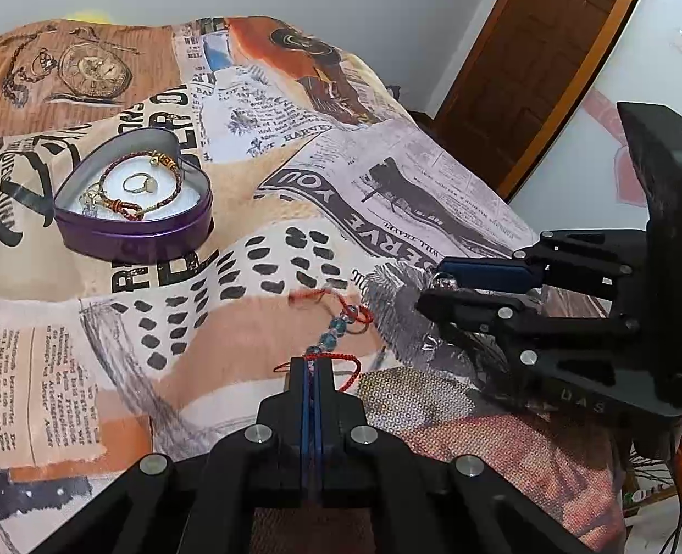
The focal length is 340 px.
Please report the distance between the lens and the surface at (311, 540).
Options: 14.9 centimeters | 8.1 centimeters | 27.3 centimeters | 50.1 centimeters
8.1 centimeters
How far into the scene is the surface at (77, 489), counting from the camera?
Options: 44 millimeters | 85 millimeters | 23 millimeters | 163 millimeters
85 millimeters
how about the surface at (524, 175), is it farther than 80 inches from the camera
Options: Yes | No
No
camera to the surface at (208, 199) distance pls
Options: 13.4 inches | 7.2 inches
7.2 inches
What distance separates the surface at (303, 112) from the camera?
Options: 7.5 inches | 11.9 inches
11.9 inches
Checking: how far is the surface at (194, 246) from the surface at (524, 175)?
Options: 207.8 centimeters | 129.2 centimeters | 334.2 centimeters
129.2 centimeters
